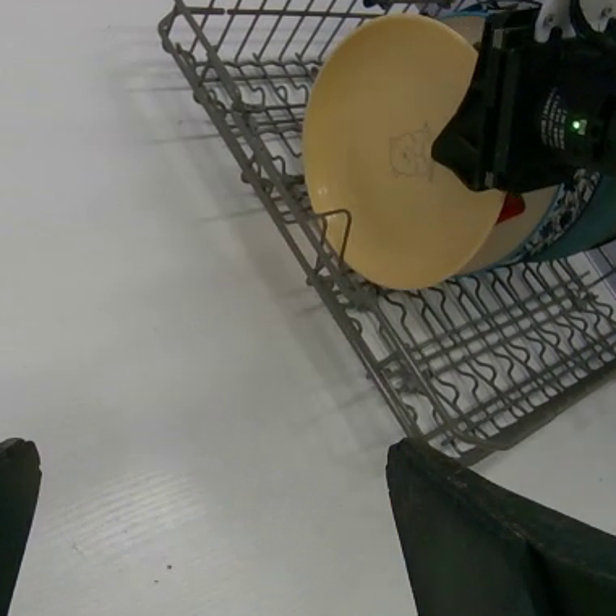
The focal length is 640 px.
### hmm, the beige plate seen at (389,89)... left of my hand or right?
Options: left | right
right

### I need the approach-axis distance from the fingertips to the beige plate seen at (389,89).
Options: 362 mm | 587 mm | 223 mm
362 mm

